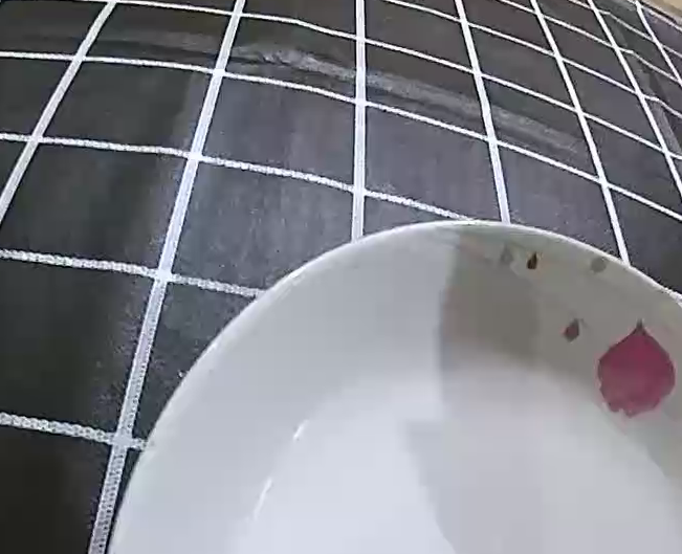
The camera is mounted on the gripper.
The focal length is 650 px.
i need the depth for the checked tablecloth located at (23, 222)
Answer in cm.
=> It's about 16.1 cm away.
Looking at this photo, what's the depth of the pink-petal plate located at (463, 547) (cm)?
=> Roughly 13.1 cm.
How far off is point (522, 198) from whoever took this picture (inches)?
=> It's 8.6 in away.
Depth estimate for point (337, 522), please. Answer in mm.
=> Close to 123 mm.
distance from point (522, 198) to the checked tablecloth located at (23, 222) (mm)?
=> Best guess: 160 mm.
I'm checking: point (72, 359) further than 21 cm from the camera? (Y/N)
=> N.
